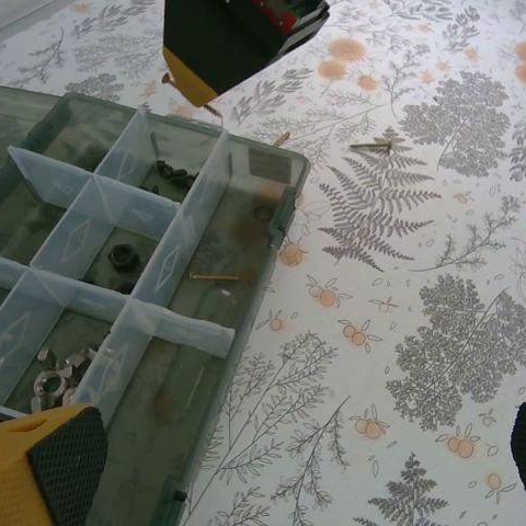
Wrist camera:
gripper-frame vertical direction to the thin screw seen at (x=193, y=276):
down
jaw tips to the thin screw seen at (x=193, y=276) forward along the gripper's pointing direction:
20.9cm
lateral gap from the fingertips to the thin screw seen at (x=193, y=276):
left by 8.2cm
